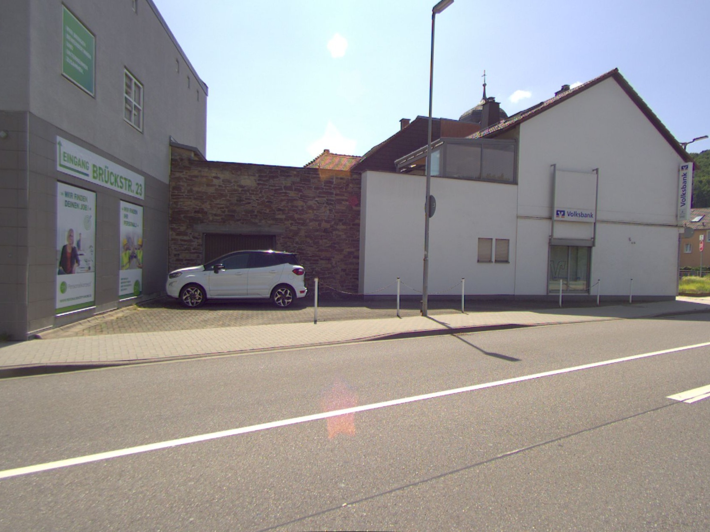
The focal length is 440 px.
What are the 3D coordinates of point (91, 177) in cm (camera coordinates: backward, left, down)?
(-955, 578, -186)

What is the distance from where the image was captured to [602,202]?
62.8 feet

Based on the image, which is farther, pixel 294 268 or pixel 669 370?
pixel 294 268

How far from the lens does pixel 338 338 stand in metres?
8.23

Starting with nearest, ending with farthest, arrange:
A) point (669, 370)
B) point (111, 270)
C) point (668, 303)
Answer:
point (669, 370), point (111, 270), point (668, 303)

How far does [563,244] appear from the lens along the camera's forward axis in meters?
19.4

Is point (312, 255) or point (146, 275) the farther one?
point (312, 255)

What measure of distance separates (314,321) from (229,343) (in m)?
2.78

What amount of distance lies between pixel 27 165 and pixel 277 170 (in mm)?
8607

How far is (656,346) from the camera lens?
827 cm

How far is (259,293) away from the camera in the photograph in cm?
1261

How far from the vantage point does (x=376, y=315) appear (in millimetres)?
11246

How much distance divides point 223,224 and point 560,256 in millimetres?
14343

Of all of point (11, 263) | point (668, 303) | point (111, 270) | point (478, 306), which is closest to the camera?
point (11, 263)

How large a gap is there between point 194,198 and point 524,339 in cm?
1121

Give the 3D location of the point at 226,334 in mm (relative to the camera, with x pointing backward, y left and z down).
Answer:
(-8202, 2410, 1244)

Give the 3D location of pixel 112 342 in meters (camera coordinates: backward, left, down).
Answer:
(-7.27, 4.06, 1.22)

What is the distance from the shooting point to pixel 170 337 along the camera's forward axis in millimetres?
7889

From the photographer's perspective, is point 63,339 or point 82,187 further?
point 82,187

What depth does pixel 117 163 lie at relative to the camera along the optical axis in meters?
10.9

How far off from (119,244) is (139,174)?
87.6 inches

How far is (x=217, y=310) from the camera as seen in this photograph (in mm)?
11120

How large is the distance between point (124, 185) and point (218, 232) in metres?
4.20
